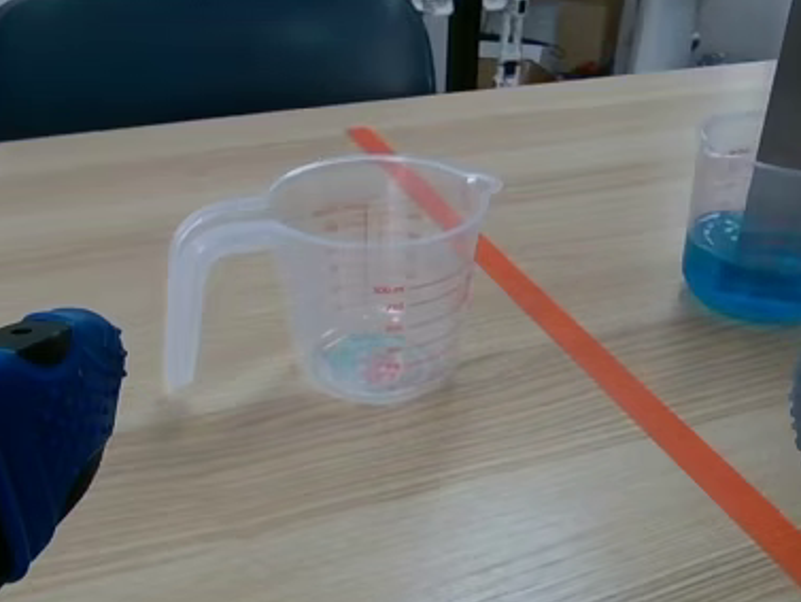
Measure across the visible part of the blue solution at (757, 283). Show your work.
Physical size ≈ 4.1 cm
Endpoints: (748, 321), (768, 242)
Size in the image = √((768 - 748)² + (321 - 242)²) = 81 px
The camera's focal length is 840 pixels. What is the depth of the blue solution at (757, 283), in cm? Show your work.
Depth = focal length × physical size / size in the image = 840 × 4.1 / 81 = 42.5 cm
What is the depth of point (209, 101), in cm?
81.2
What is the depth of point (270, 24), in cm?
81.7
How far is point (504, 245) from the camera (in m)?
0.500
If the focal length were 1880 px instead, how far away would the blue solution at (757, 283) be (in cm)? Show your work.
Depth = focal length × physical size / size in the image = 1880 × 4.1 / 81 = 95.2 cm
